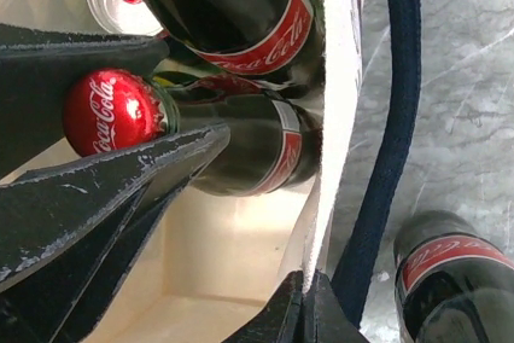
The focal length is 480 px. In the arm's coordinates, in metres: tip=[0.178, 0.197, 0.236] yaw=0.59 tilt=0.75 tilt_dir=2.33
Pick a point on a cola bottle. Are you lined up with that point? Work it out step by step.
Cola bottle: at (249, 157)
Going straight down, the gripper lands at: (365, 210)
Error right in the picture: about -0.041 m
Error up in the picture: about 0.041 m
Picture right, in the arm's axes = (cos(yaw), sin(yaw)) = (cos(0.59), sin(0.59)) = (0.831, 0.556)
Picture up, in the arm's axes = (-sin(yaw), cos(yaw)) = (-0.556, 0.831)
Move = error right * picture right + error up * picture up = -0.041 * (0.831, 0.556) + 0.041 * (-0.556, 0.831) = (-0.057, 0.011) m
Goal = tip + move = (0.178, 0.197) + (-0.057, 0.011) = (0.121, 0.208) m
Distance to move = sqrt((-0.057)^2 + 0.011^2) = 0.058 m
Lined up (within 0.02 m)? 0.058 >= 0.02, so no
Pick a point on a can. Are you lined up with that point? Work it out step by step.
Can: at (117, 9)
Going straight down, the gripper lands at: (365, 210)
Error right in the picture: about -0.117 m
Error up in the picture: about 0.115 m
Picture right, in the arm's axes = (cos(yaw), sin(yaw)) = (cos(0.59), sin(0.59)) = (0.831, 0.556)
Picture up, in the arm's axes = (-sin(yaw), cos(yaw)) = (-0.556, 0.831)
Move = error right * picture right + error up * picture up = -0.117 * (0.831, 0.556) + 0.115 * (-0.556, 0.831) = (-0.161, 0.031) m
Goal = tip + move = (0.178, 0.197) + (-0.161, 0.031) = (0.017, 0.228) m
Distance to move = sqrt((-0.161)^2 + 0.031^2) = 0.164 m
Lined up (within 0.02 m)? 0.164 >= 0.02, so no
